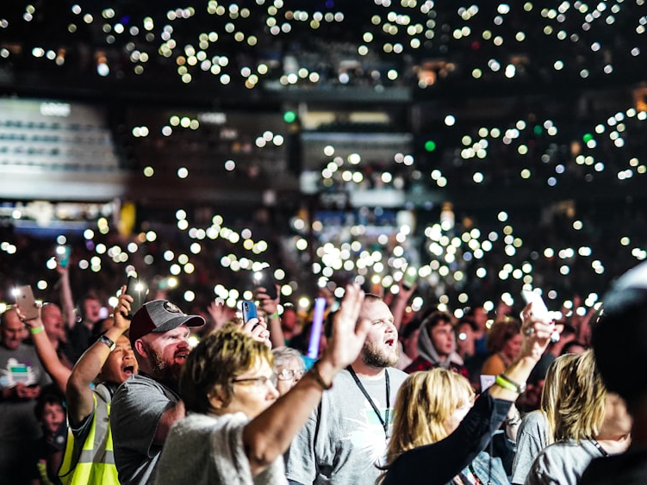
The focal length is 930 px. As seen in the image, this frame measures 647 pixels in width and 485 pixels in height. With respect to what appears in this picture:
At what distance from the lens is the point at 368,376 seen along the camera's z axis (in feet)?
15.8

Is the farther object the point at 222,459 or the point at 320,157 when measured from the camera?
the point at 320,157

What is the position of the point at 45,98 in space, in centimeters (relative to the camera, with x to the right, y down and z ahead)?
(-1000, -517, 3322)

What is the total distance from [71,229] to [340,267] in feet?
31.6

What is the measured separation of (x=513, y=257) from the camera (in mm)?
25954

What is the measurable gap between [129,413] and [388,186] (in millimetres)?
28704

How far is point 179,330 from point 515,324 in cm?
364

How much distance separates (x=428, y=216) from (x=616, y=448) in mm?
31126

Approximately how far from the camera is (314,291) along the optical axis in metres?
23.3

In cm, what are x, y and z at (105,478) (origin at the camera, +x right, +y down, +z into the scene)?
(-104, 113, 443)

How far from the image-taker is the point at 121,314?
4373 millimetres

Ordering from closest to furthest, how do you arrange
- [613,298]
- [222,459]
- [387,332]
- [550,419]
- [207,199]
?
[613,298] < [222,459] < [550,419] < [387,332] < [207,199]

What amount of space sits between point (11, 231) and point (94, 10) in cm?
1504

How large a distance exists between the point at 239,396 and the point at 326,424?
1.70 metres

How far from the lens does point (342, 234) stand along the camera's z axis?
1202 inches

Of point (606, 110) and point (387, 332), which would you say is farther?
point (606, 110)

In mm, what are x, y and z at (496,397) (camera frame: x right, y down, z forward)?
(548, 491, 2937)

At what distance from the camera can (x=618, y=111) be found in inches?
1261

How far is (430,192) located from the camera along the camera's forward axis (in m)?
32.0

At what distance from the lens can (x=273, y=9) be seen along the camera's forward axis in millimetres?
37863

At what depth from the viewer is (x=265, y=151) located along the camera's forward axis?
3418cm

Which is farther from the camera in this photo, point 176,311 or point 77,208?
point 77,208

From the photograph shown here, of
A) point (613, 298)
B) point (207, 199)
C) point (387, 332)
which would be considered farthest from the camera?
point (207, 199)
